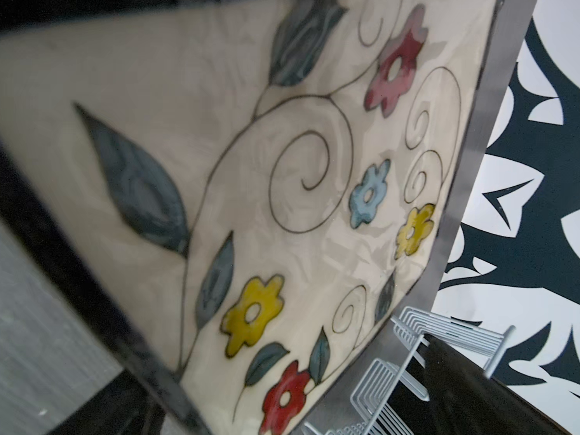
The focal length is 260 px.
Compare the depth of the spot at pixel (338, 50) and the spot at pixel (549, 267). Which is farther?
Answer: The spot at pixel (549, 267)
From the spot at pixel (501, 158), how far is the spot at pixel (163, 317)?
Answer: Approximately 479 mm
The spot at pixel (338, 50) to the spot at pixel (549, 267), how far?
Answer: Approximately 508 mm
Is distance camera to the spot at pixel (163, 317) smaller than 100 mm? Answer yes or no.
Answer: Yes
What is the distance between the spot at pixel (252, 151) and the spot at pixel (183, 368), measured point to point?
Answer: Approximately 68 mm
